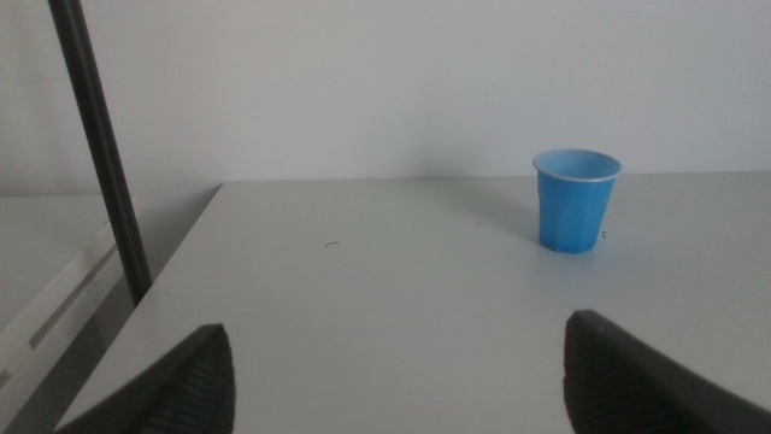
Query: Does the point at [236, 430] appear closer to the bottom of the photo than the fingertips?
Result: Yes.
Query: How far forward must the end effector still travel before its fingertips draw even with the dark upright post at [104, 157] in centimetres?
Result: About 31.0 centimetres, forward only.
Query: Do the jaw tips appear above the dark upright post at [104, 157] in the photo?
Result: No.
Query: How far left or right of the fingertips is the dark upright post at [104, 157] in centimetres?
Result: Just about 21.9 centimetres left.
